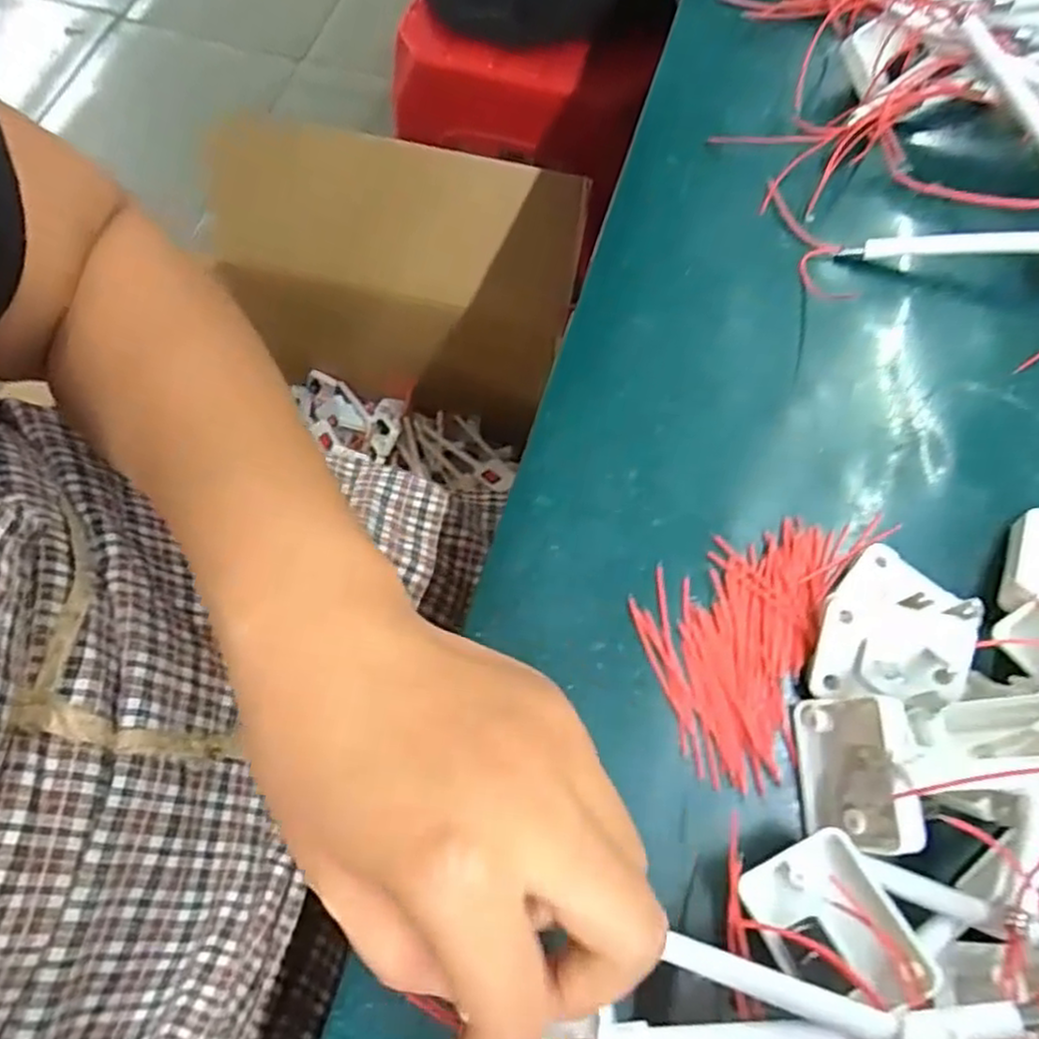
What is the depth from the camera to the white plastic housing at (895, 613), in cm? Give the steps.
Edges: (822, 622), (982, 622)
True span across the line of sight ≈ 5.7 cm
Span in pixels = 982 − 822 = 160 px
Focal length ≈ 720 px
Depth = focal length × true span ÷ span in pixels = 720 × 5.7 ÷ 160 = 25.6 cm
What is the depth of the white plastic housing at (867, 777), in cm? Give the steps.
Edges: (865, 695), (866, 853)
True span across the line of sight ≈ 5.2 cm
Span in pixels = √((866 − 865)² + (853 − 695)²) = 158 px
Depth = focal length × true span ÷ span in pixels = 720 × 5.2 ÷ 158 = 23.7 cm
